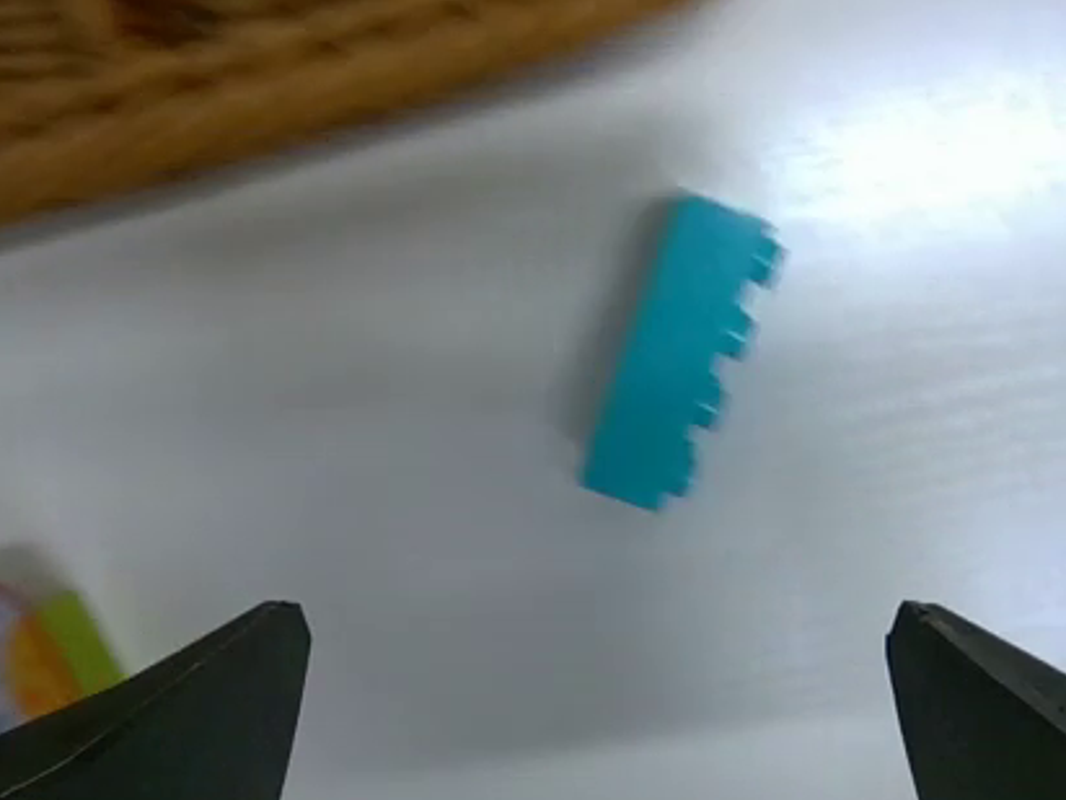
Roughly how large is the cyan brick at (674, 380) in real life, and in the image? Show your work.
Actual size ≈ 6.3 cm
Edge pixels: (631, 504), (734, 211)
Size in the image = √((734 − 631)² + (504 − 211)²) = 311 px
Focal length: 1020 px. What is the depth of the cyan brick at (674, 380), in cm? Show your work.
Depth = focal length × actual size ÷ size in the image = 1020 × 6.3 ÷ 311 = 20.7 cm
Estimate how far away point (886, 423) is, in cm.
23.7
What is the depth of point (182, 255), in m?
0.235
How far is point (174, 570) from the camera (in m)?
0.255
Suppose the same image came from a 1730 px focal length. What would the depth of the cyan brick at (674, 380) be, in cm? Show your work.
Depth = focal length × actual size ÷ size in the image = 1730 × 6.3 ÷ 311 = 35.0 cm
